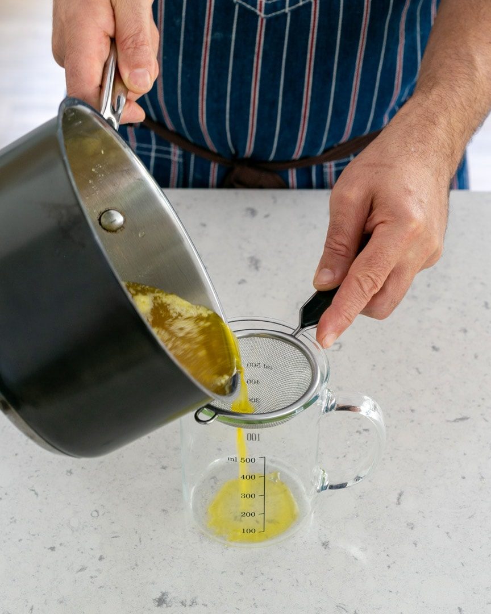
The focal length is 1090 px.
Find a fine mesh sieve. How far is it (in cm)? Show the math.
Pixel: (275, 372)
Endpoints: (236, 426), (335, 290)
Size in pixels = √((335 - 236)² + (426 - 290)²) = 168 px
Real size ≈ 10.6 cm
Distance = focal length · real size / size in pixels = 1090 · 10.6 / 168 = 68.8 cm
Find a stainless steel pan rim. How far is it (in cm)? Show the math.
Pixel: (160, 196)
Endpoints: (69, 98), (227, 399)
Size in pixels = √((227 - 69)² + (399 - 98)²) = 340 px
Real size ≈ 18.4 cm
Distance = focal length · real size / size in pixels = 1090 · 18.4 / 340 = 59.0 cm
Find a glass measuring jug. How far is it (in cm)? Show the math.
Pixel: (267, 452)
Endpoints: (219, 539), (324, 351)
Size in pixels = √((324 - 219)² + (539 - 351)²) = 215 px
Real size ≈ 13.5 cm
Distance = focal length · real size / size in pixels = 1090 · 13.5 / 215 = 68.4 cm
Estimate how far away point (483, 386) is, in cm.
76.9
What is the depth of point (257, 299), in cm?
84.1
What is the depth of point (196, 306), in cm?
64.4
